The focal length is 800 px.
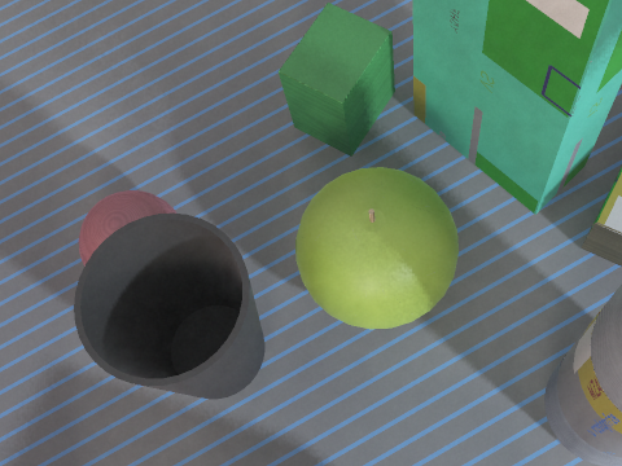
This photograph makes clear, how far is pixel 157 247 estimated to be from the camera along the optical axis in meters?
0.373

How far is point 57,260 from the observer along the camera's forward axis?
46.4cm

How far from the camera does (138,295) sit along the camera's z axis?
1.277 feet

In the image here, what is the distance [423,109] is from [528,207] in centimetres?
8.0

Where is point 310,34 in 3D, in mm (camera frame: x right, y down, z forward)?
(0, -105, 426)

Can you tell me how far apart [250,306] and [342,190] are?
7.6cm

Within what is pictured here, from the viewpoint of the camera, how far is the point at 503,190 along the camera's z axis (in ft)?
1.460

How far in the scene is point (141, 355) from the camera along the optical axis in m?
0.390

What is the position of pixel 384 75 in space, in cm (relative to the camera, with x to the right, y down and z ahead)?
(4.0, -8.7, 44.4)

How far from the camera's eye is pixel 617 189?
39.8cm

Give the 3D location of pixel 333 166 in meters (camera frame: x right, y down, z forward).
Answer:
(0.013, -0.039, 0.464)

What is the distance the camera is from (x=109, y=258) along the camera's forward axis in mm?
358

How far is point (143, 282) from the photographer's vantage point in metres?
0.388

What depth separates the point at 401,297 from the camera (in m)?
0.369
